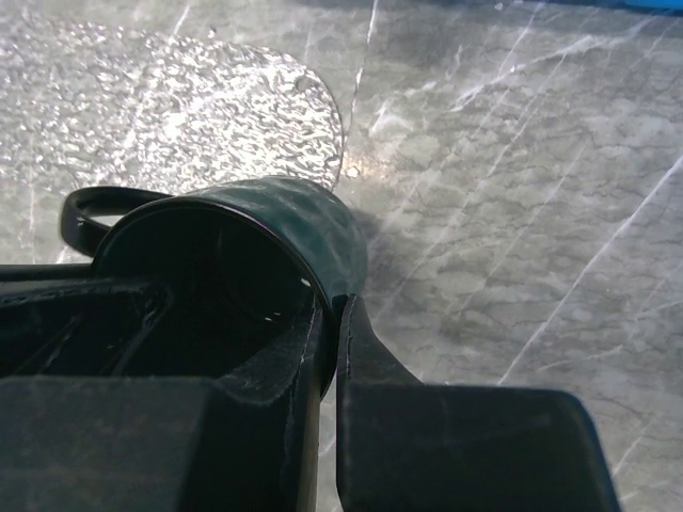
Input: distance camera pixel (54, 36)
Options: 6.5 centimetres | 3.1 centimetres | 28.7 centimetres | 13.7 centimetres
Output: 28.7 centimetres
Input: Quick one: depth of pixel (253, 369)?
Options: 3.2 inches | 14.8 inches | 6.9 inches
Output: 3.2 inches
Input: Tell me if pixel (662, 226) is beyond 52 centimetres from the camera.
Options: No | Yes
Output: No
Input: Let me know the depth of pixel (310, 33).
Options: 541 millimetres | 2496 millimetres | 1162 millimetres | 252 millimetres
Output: 252 millimetres
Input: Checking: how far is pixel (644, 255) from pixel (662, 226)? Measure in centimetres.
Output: 1.7 centimetres.
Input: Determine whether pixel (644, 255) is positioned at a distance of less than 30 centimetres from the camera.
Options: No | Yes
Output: Yes
